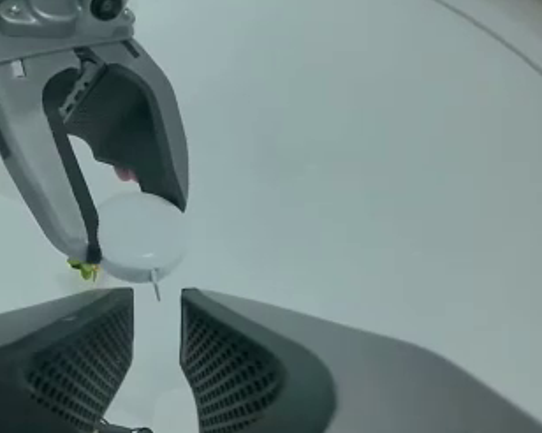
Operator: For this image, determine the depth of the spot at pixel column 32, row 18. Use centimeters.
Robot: 6.2
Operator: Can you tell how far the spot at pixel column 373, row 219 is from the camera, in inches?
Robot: 23.9
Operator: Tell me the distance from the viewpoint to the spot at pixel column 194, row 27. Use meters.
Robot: 0.860
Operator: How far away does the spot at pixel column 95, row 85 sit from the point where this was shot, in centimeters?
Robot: 11.6
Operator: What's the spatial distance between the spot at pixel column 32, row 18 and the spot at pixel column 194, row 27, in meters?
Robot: 1.043
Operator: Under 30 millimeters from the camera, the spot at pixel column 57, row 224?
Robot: No.
